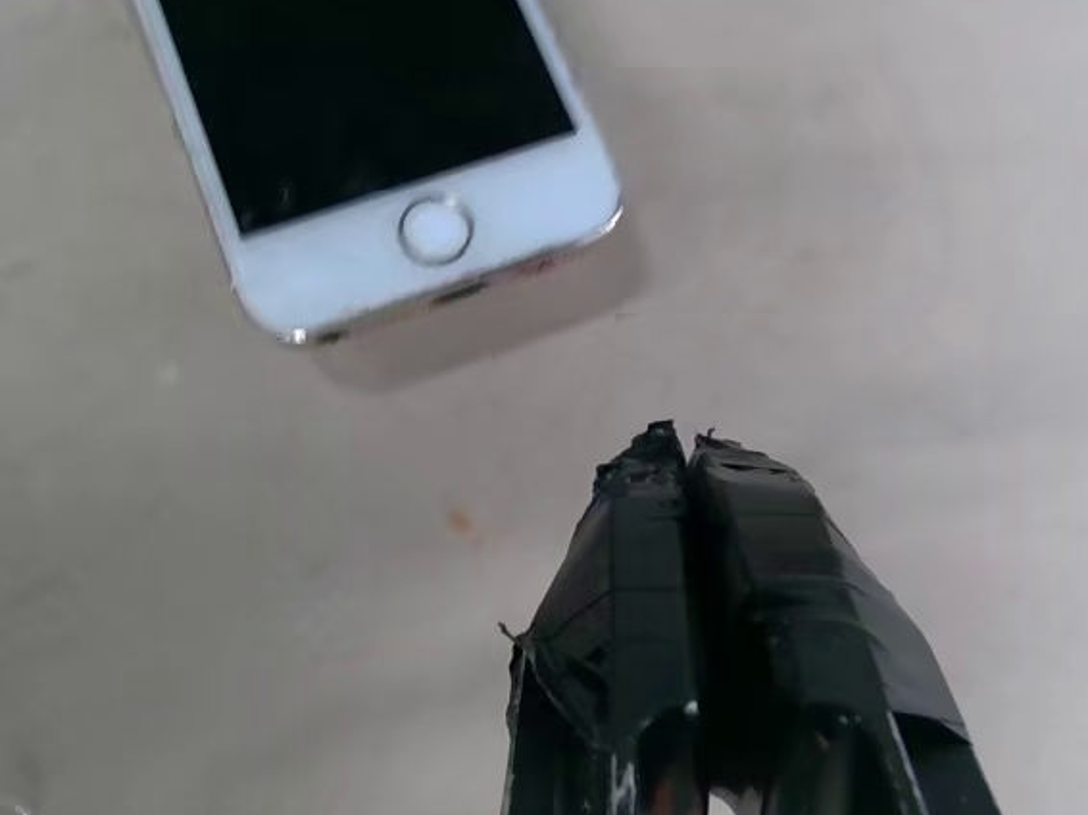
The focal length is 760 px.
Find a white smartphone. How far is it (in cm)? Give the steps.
Position in the image: (366, 125)
Opposite edges: (189, 156), (547, 21)
Span in pixels = √((547 − 189)² + (156 − 21)²) = 383 px
True span ≈ 5.8 cm
Depth = focal length × true span ÷ span in pixels = 760 × 5.8 ÷ 383 = 11.5 cm
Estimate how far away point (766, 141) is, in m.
0.134
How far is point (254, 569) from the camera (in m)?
0.113
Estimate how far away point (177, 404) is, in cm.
11.4
